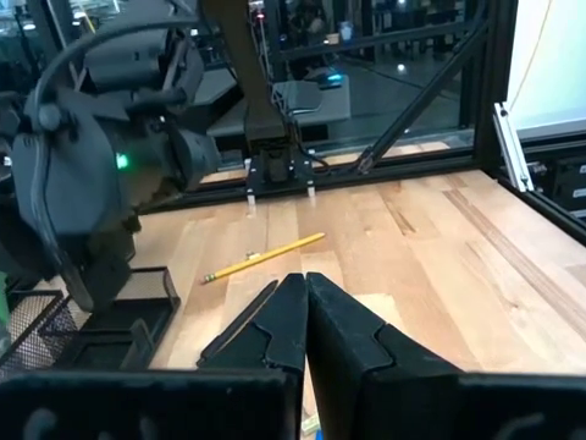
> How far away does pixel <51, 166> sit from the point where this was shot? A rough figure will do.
207 millimetres
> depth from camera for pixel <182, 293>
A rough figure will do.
483 millimetres
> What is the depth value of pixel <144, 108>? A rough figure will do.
246 millimetres
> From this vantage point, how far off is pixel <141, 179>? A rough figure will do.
229 millimetres
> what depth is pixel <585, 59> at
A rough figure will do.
721 millimetres
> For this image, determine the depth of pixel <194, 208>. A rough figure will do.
718 millimetres
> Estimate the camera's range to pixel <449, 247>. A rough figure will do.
503 millimetres
